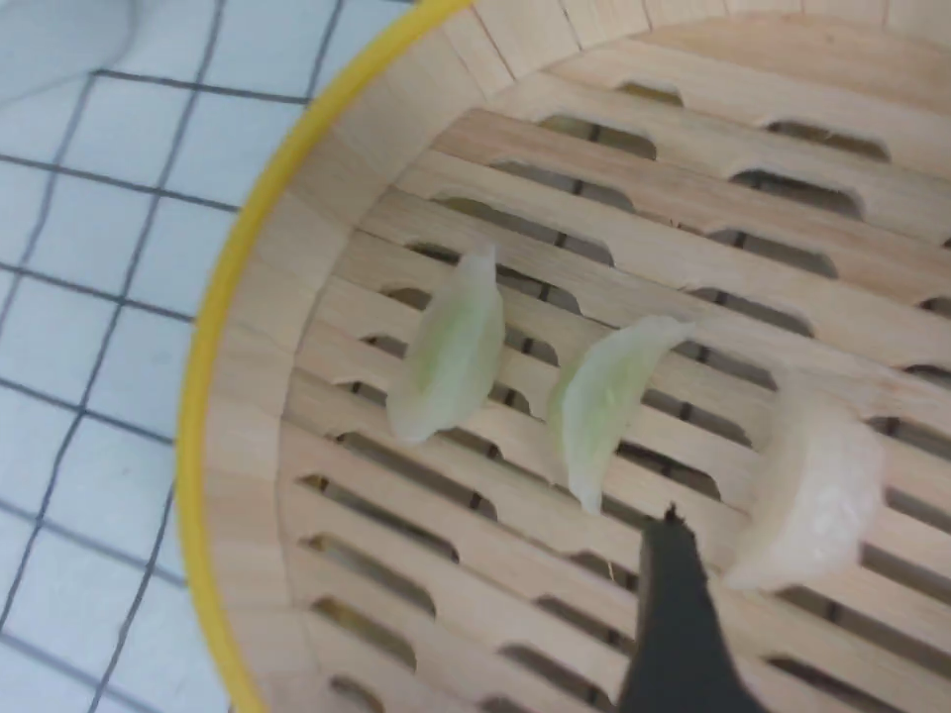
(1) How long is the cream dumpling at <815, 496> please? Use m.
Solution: 0.043 m.
